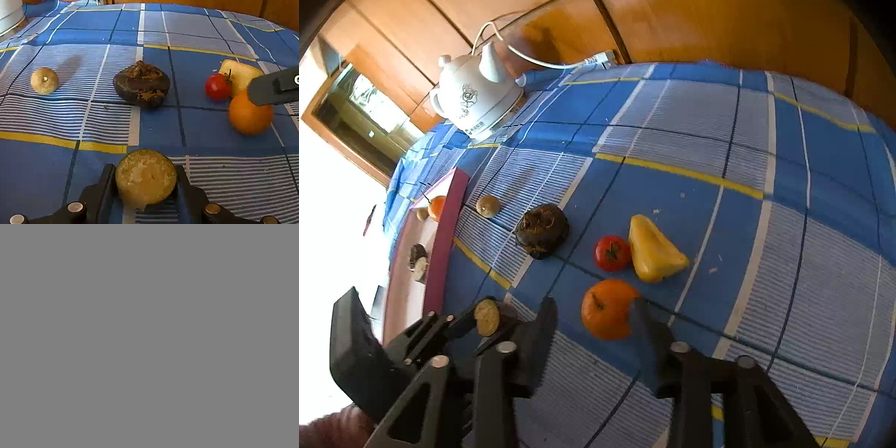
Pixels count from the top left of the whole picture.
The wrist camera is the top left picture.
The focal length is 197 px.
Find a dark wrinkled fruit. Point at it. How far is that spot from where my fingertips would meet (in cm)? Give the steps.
Where the fingertips would meet: at (142, 170), depth ≈ 13.1 cm
Dark wrinkled fruit: at (141, 88), depth ≈ 15.3 cm
Ahead = object depth - fingertip depth = 15.3 - 13.1 = 2.2 cm
Right of the fingertips ≈ -0.1 cm
Down from the fingertips ≈ -5.9 cm
Distance = √(ahead² + right² + down²) = √(2.2² + (-0.1)² + (-5.9)²) = 6.3 cm
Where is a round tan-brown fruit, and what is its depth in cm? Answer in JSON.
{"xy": [145, 178], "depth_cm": 9.9}
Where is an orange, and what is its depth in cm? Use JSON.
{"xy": [249, 116], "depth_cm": 13.5}
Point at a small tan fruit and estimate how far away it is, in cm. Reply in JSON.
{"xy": [44, 80], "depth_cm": 15.7}
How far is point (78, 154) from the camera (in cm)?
13.1
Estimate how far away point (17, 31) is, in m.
0.29
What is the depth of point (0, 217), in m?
0.09
